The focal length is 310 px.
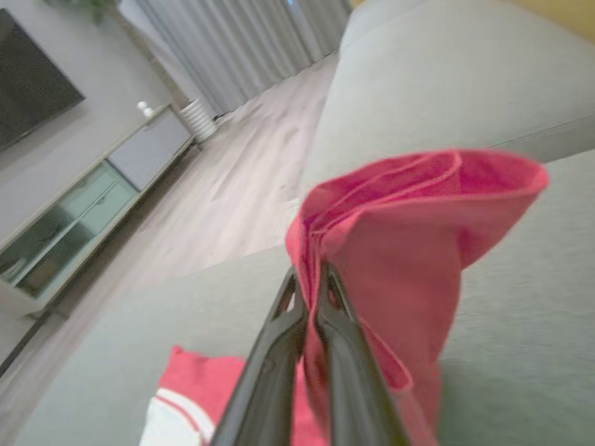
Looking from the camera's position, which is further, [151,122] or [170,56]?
[170,56]

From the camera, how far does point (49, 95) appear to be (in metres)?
2.16

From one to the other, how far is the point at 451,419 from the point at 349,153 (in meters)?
0.46

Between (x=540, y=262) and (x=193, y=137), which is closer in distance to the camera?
(x=540, y=262)

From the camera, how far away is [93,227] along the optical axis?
1963mm

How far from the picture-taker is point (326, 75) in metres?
2.63

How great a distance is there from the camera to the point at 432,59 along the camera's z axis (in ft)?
2.14

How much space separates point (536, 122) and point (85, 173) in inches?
91.37

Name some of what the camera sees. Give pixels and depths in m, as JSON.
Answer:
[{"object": "red cloth", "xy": [406, 216], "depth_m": 0.101}]

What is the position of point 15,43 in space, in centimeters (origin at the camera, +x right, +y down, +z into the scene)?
(-186.8, -119.4, 206.8)

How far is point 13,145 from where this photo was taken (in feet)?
6.34

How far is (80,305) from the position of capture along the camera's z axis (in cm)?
175.8

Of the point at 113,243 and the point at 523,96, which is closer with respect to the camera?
the point at 523,96

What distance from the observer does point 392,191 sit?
0.350ft

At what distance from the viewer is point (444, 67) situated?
594 millimetres

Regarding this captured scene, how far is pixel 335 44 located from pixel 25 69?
2545 millimetres

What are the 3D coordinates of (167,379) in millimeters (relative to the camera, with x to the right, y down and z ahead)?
(-133, 160, 303)

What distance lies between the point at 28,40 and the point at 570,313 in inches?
122.26
